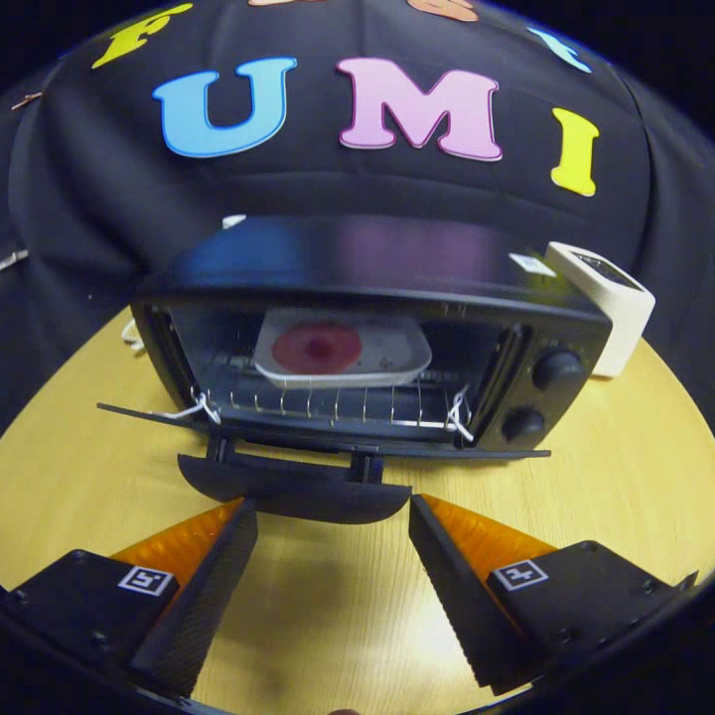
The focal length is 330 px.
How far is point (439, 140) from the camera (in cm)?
51.9
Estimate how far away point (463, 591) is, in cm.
7.1
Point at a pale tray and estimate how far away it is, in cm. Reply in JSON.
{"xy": [401, 348], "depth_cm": 28.5}
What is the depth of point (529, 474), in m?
0.26
